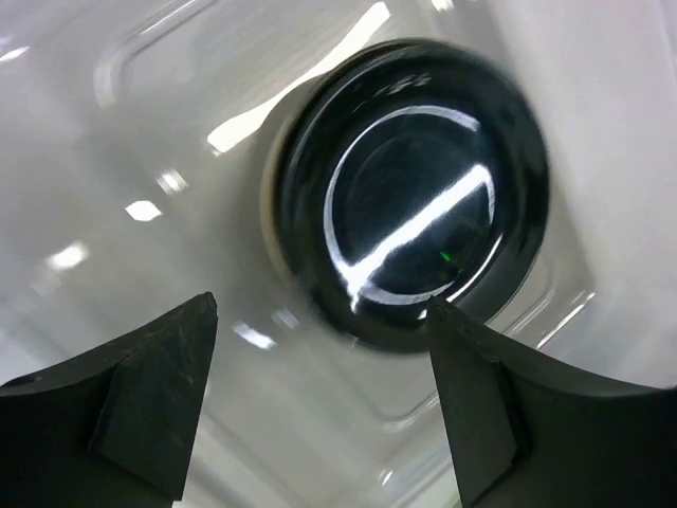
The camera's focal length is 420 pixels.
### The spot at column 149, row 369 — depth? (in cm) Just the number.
9.3

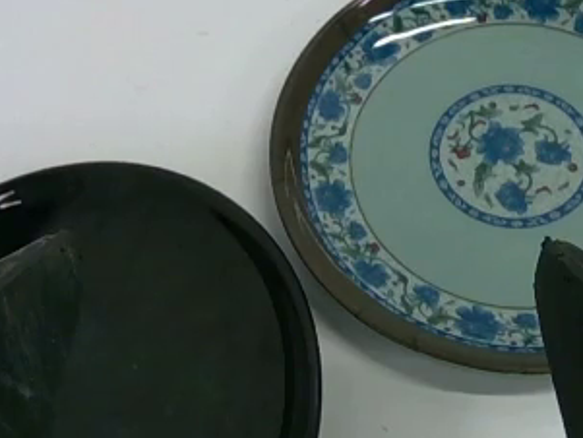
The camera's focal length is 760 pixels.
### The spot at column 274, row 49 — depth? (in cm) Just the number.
27.8

